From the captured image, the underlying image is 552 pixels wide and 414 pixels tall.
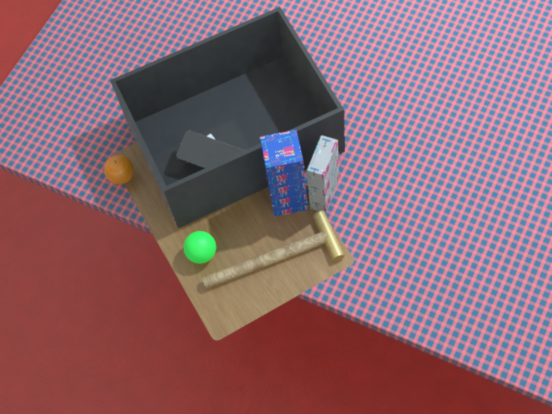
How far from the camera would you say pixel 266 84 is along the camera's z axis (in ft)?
6.959

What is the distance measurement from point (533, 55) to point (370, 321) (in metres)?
0.741

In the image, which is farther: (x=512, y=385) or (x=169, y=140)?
(x=169, y=140)

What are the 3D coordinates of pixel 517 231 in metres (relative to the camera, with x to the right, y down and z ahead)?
(0.498, 0.051, 1.916)

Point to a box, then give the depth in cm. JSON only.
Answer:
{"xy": [285, 172], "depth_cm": 181.2}

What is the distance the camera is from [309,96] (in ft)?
6.823

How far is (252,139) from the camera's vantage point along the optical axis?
6.755 feet

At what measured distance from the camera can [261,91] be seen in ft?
6.935

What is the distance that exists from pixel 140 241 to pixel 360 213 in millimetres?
1069

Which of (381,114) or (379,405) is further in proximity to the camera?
(379,405)

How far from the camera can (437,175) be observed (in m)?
1.988

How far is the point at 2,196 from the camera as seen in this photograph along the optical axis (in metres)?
2.952

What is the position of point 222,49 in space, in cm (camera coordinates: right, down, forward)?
(-11.6, -34.4, 202.8)

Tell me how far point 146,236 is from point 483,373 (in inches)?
52.91

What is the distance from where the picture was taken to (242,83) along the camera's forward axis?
212.8 centimetres

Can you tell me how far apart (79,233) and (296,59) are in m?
1.132

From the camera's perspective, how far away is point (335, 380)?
2.603 metres
